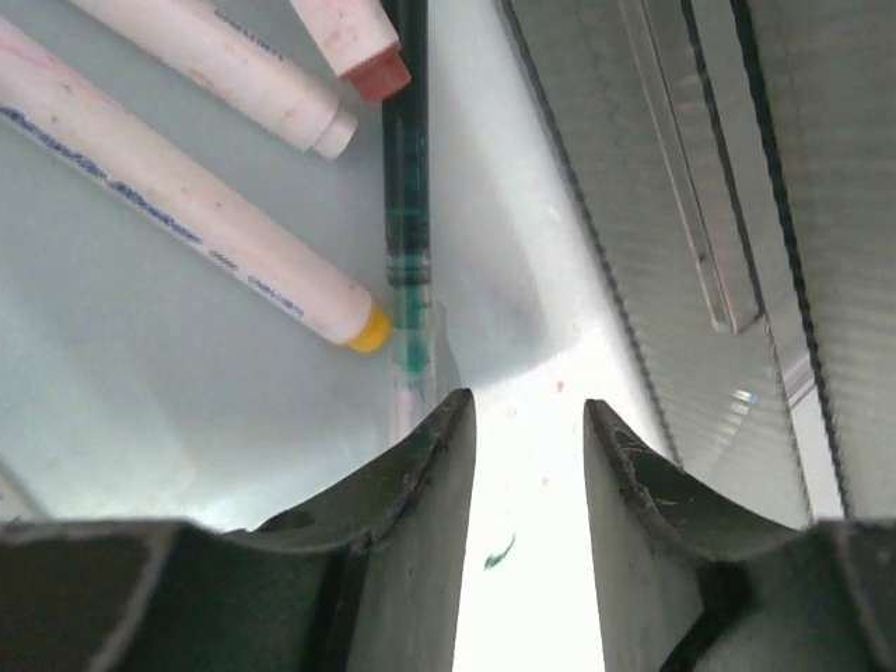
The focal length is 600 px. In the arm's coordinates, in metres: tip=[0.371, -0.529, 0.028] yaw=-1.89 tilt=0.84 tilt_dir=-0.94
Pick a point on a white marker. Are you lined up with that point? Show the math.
White marker: pixel (10, 76)
Going straight down, the gripper lands at: (506, 400)
Gap right in the picture ~ -0.088 m
Gap up in the picture ~ 0.070 m
Picture right, in the arm's axes = (cos(yaw), sin(yaw)) = (cos(-1.89), sin(-1.89)) = (-0.314, -0.949)
Picture up, in the arm's axes = (-sin(yaw), cos(yaw)) = (0.949, -0.314)
Move = gap right * picture right + gap up * picture up = -0.088 * (-0.314, -0.949) + 0.070 * (0.949, -0.314) = (0.094, 0.062) m
Target = tip + move = (0.371, -0.529) + (0.094, 0.062) = (0.465, -0.467) m
Distance to move = sqrt(0.094**2 + 0.062**2) = 0.113 m
Lined up (within 0.02 m)? 0.113 >= 0.02, so no
